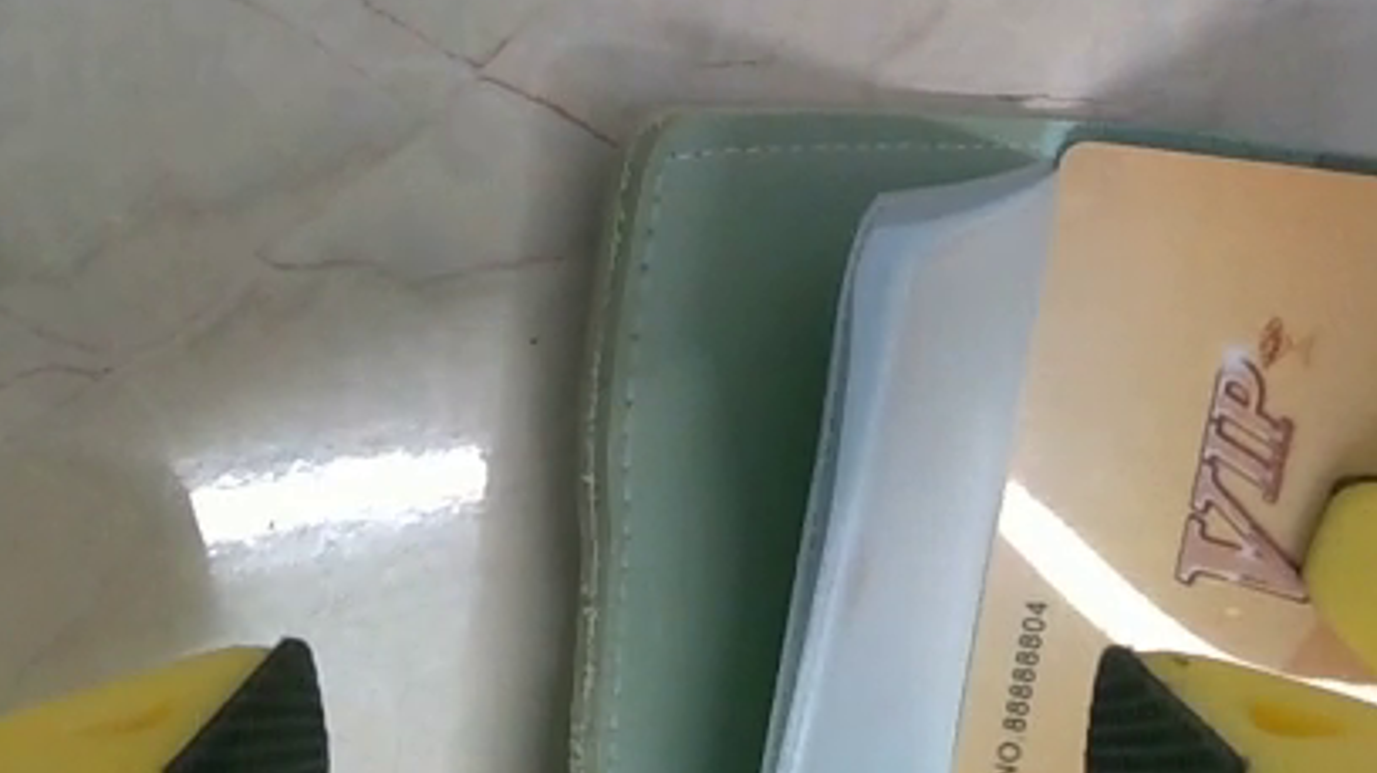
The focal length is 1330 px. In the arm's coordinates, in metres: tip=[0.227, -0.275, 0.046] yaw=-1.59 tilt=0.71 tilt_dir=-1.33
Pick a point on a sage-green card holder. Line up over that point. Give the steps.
Sage-green card holder: pixel (690, 558)
Where the gripper would land: (483, 553)
Gap right in the image ≈ 0.019 m
Gap up in the image ≈ -0.006 m
Image right, in the arm's axes = (cos(yaw), sin(yaw)) = (cos(-1.59), sin(-1.59)) = (-0.019, -1.000)
Image up, in the arm's axes = (-sin(yaw), cos(yaw)) = (1.000, -0.019)
Move = gap right · image right + gap up · image up = 0.019 · (-0.019, -1.000) + (-0.006) · (1.000, -0.019) = (-0.006, -0.019) m
New position = tip + move = (0.227, -0.275) + (-0.006, -0.019) = (0.221, -0.294) m
Length of the move = √((-0.006)² + (-0.019)²) = 0.01992 m
Lined up already (within 0.02 m)? 0.01992 < 0.02, so yes
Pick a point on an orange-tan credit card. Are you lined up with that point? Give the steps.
Orange-tan credit card: pixel (1263, 389)
Where the gripper would land: (483, 553)
Gap right in the image ≈ 0.087 m
Gap up in the image ≈ -0.001 m
Image right, in the arm's axes = (cos(yaw), sin(yaw)) = (cos(-1.59), sin(-1.59)) = (-0.019, -1.000)
Image up, in the arm's axes = (-sin(yaw), cos(yaw)) = (1.000, -0.019)
Move = gap right · image right + gap up · image up = 0.087 · (-0.019, -1.000) + (-0.001) · (1.000, -0.019) = (-0.003, -0.087) m
New position = tip + move = (0.227, -0.275) + (-0.003, -0.087) = (0.224, -0.362) m
Length of the move = √((-0.003)² + (-0.087)²) = 0.087 m
Lined up (within 0.02 m)? 0.087 ≥ 0.02, so no
